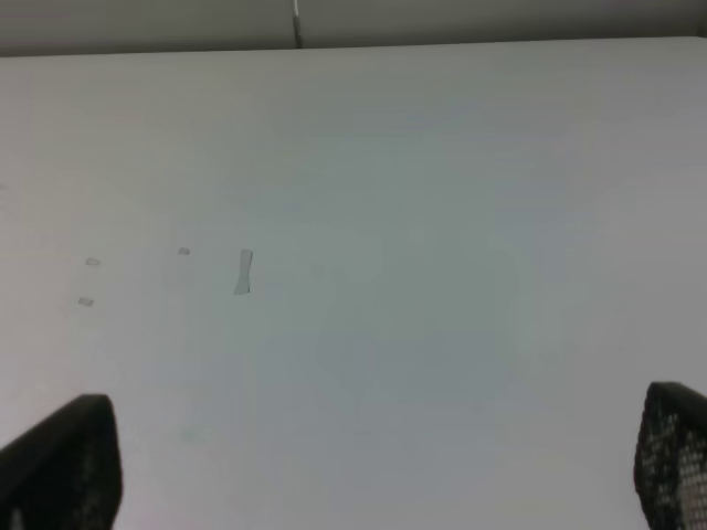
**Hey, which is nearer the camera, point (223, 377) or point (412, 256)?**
Going with point (223, 377).

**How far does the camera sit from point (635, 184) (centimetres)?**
I'd estimate 51.7 centimetres.

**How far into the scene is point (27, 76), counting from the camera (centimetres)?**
Looks like 64.4 centimetres.

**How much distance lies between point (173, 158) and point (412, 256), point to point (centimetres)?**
Looks like 22.3 centimetres.

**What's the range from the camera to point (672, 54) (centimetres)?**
Looks like 62.9 centimetres.

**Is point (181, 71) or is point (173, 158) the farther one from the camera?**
The more distant is point (181, 71).

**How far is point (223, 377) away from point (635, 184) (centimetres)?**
I'd say 33.8 centimetres.

